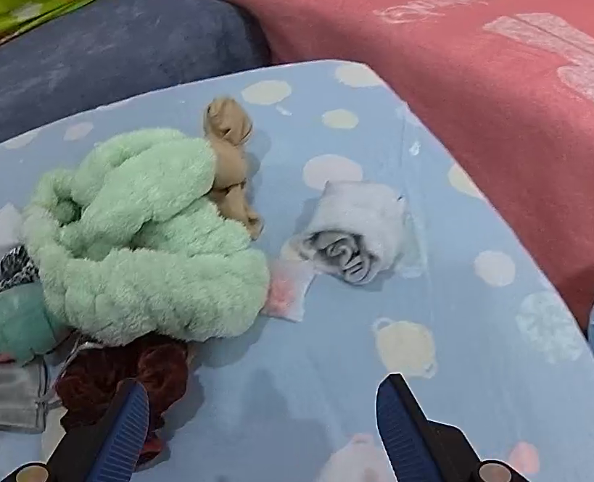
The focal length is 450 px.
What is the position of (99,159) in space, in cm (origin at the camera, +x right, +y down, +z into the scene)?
(-11.6, -5.0, 24.6)

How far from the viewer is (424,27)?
446 mm

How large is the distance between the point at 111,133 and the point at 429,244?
318 millimetres

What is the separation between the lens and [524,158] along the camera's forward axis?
0.399 m

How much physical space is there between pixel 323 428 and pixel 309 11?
52.8cm

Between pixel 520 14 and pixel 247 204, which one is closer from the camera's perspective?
pixel 247 204

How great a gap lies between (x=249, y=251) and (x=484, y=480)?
19.1cm

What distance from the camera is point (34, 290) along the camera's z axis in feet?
0.792

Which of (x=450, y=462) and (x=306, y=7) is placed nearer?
(x=450, y=462)

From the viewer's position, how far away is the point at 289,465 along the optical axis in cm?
20.3

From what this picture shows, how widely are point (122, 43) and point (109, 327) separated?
0.594 meters

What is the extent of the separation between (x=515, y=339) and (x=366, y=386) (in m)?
0.096

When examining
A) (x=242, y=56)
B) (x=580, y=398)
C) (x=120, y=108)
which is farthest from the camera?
(x=242, y=56)

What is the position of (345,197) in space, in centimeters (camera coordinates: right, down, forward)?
(2.9, -2.6, 26.5)

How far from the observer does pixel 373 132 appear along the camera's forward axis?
0.384m

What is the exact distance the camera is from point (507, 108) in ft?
1.277

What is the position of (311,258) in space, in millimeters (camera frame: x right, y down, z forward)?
(9, 11, 283)

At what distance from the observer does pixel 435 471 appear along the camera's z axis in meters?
0.078

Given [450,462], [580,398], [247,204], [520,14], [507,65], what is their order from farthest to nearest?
1. [520,14]
2. [507,65]
3. [247,204]
4. [580,398]
5. [450,462]

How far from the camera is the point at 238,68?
735 millimetres

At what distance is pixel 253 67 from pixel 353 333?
623 mm

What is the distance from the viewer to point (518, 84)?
1.231ft
